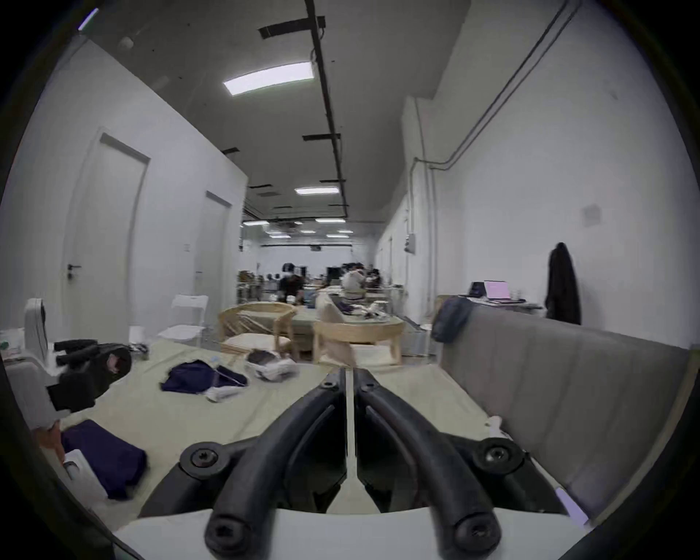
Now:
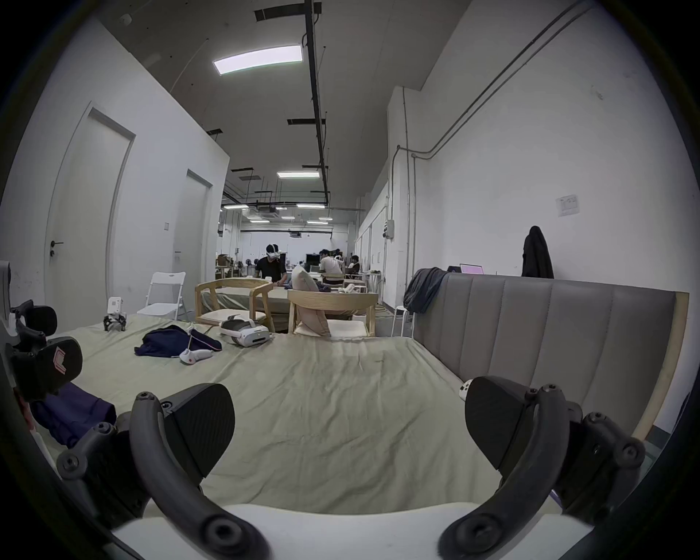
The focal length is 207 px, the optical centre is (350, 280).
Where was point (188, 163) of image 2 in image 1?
[206, 184]
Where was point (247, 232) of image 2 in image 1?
[267, 247]
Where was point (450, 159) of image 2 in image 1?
[468, 169]
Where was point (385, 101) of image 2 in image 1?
[398, 112]
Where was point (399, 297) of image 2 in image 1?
[422, 313]
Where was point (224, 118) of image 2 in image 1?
[240, 136]
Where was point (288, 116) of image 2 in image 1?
[303, 133]
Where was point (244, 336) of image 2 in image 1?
[270, 371]
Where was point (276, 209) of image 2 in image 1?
[295, 224]
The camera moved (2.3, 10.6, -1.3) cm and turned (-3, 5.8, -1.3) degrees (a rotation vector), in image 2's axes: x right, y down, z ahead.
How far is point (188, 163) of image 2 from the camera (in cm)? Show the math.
Same point in image 1: (206, 184)
Lens distortion: too large to triangulate
Depth by eye ≈ 215.4 cm
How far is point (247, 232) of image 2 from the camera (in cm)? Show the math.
Same point in image 1: (267, 247)
Lens distortion: too large to triangulate
Depth by eye ≈ 683.8 cm
